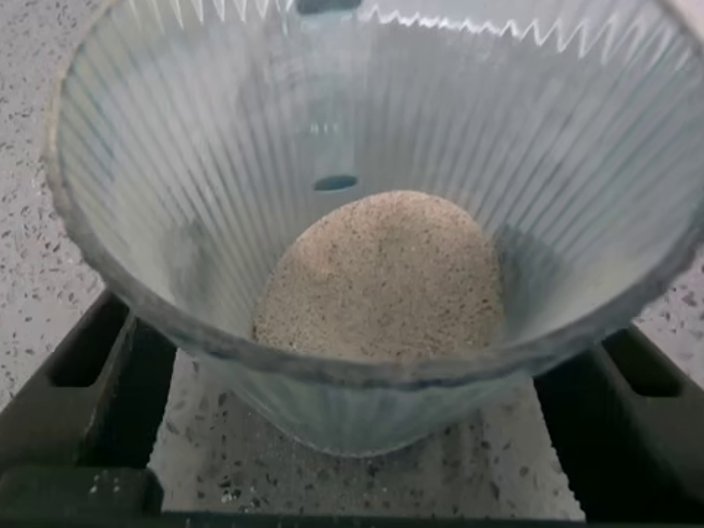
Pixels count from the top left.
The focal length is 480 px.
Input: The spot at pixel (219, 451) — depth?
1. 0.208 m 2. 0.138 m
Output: 2
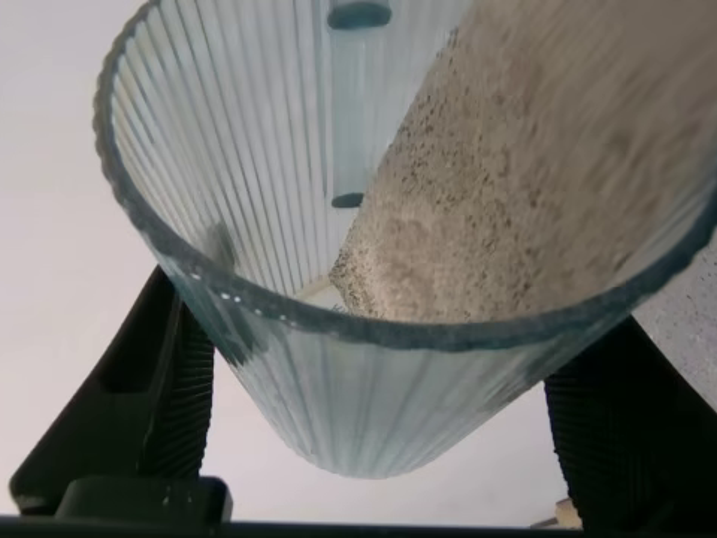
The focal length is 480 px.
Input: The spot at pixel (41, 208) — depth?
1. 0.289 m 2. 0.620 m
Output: 1
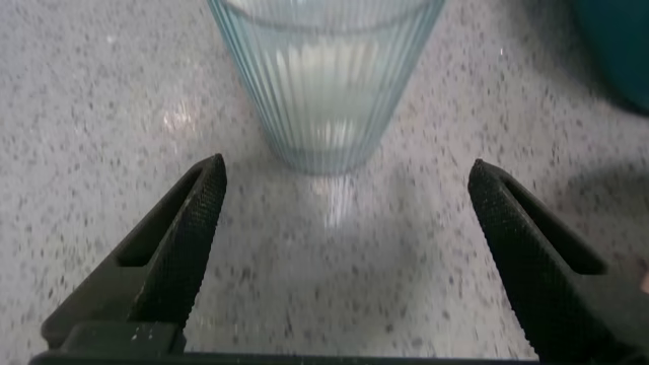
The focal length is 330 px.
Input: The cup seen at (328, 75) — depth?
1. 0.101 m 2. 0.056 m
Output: 1
